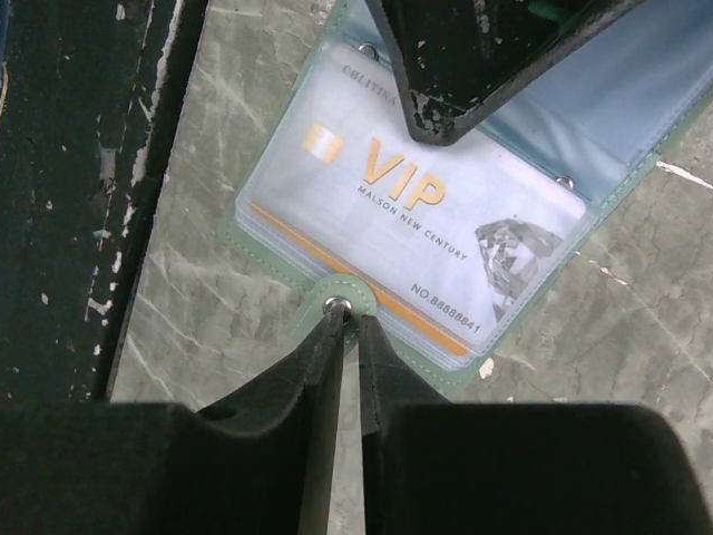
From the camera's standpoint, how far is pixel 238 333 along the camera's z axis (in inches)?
7.45

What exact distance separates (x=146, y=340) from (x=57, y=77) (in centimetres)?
10.3

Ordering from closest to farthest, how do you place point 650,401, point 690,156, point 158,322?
point 690,156, point 650,401, point 158,322

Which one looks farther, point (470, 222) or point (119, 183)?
point (119, 183)

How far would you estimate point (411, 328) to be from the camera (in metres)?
0.169

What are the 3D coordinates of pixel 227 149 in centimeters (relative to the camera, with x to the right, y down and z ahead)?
(-4.4, -4.1, 16.8)

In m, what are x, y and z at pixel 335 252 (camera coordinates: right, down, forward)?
(-0.007, -0.005, 0.166)

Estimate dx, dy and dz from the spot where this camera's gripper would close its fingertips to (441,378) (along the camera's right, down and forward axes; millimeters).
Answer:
(33, 22, 26)

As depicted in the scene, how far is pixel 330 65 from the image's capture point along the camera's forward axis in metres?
0.150

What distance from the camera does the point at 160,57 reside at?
0.533 ft

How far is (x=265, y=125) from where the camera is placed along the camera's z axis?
0.162 metres

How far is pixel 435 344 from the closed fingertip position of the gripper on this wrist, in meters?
0.037

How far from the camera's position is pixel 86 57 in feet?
0.550

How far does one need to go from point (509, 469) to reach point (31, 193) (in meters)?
0.213

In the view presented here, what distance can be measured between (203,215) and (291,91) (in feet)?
0.181

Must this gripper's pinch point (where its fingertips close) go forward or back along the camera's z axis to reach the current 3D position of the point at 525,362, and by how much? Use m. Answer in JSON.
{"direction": "forward", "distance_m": 0.019}

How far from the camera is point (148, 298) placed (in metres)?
0.193

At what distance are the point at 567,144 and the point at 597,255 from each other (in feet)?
0.123

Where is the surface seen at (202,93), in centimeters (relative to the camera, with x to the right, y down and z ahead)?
(-5.2, -5.9, 16.4)

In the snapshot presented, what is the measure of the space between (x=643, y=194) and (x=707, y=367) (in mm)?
63

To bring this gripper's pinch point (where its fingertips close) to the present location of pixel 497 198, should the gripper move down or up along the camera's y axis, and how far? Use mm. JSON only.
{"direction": "up", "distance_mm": 39}

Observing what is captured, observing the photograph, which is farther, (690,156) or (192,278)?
(192,278)

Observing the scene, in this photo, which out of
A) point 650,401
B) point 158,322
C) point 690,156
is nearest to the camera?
point 690,156

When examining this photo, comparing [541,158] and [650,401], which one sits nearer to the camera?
[541,158]

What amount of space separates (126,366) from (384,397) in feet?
0.530

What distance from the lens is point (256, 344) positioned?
0.189 m

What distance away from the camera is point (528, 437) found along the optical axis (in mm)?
32
